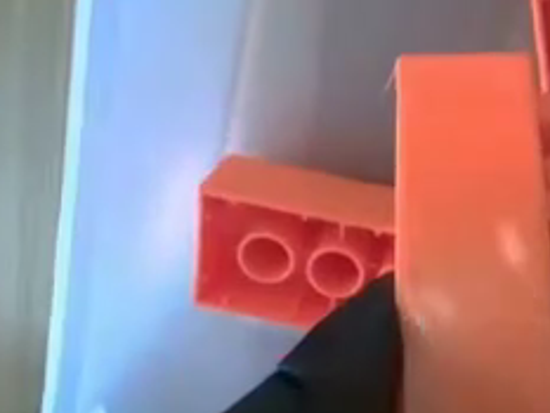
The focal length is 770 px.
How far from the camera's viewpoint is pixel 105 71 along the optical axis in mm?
198

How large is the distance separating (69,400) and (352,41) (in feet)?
0.48

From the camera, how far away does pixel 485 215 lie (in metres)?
0.09

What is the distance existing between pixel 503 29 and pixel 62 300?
147 millimetres

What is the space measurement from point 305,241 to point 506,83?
7.6 centimetres

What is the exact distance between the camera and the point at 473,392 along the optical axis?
3.25 inches

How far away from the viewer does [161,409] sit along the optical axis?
24.5cm

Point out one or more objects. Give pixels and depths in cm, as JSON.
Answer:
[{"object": "red block", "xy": [478, 305], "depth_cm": 8.6}]

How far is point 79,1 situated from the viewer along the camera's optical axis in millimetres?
192

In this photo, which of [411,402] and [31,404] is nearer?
[411,402]

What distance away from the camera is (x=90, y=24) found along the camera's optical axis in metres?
0.19

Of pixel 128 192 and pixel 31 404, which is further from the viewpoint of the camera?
pixel 31 404

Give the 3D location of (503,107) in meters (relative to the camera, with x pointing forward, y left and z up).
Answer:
(0.098, -0.031, 0.013)

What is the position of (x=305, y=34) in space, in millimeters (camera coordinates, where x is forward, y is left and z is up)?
(180, -8, 40)

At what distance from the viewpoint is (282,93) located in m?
0.19

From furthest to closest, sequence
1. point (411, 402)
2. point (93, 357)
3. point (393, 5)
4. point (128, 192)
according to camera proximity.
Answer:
1. point (93, 357)
2. point (128, 192)
3. point (393, 5)
4. point (411, 402)

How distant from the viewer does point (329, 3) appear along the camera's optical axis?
0.17m
